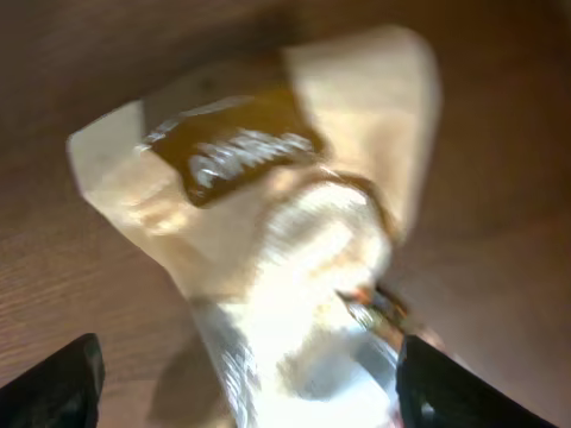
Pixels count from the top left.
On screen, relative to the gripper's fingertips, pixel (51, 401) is lower.
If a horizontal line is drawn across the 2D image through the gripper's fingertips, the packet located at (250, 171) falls above it.
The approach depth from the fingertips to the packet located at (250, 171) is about 8.8 centimeters.
